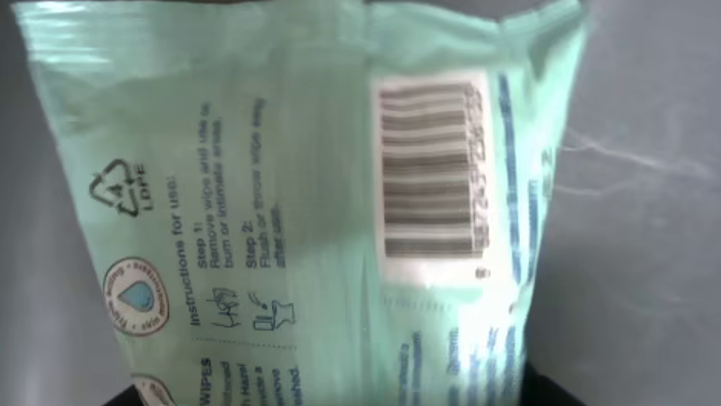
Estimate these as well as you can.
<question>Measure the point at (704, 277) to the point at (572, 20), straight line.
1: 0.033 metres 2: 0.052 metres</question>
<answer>2</answer>
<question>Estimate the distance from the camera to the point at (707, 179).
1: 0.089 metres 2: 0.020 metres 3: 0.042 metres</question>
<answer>1</answer>
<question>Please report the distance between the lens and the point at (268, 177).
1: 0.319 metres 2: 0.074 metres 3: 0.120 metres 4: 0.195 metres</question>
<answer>2</answer>
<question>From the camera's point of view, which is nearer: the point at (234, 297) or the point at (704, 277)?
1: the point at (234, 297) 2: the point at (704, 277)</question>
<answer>1</answer>
